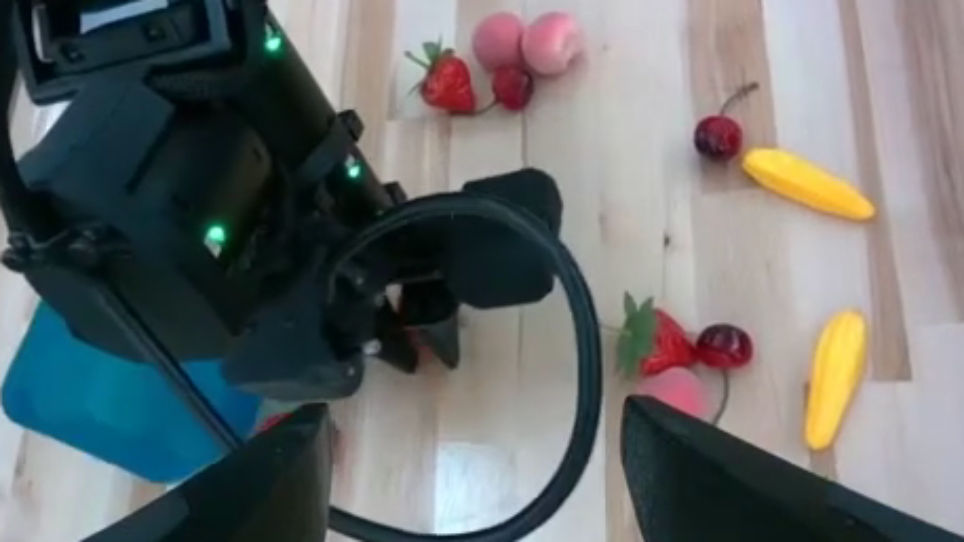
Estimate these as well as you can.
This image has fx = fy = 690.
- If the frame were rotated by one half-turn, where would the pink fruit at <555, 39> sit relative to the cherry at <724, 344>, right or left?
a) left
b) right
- b
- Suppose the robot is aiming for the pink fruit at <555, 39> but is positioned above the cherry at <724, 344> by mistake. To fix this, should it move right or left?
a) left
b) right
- a
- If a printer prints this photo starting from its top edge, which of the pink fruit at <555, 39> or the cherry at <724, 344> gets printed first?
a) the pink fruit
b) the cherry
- a
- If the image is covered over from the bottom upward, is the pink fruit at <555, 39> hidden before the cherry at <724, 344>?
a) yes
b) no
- b
